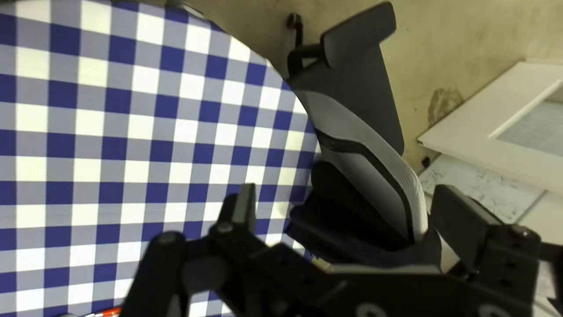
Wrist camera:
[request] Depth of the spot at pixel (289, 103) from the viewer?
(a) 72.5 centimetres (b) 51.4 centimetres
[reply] a
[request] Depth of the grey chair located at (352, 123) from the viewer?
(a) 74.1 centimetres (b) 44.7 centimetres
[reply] a
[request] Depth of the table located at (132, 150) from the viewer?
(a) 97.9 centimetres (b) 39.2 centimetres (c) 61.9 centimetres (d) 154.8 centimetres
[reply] c
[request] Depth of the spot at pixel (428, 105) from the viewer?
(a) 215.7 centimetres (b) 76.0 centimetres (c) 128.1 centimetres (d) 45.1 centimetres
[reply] a
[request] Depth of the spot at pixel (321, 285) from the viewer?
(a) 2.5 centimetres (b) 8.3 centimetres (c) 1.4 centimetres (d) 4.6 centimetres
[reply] b
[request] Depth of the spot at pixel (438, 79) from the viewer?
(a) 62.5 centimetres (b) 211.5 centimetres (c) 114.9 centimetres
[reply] b
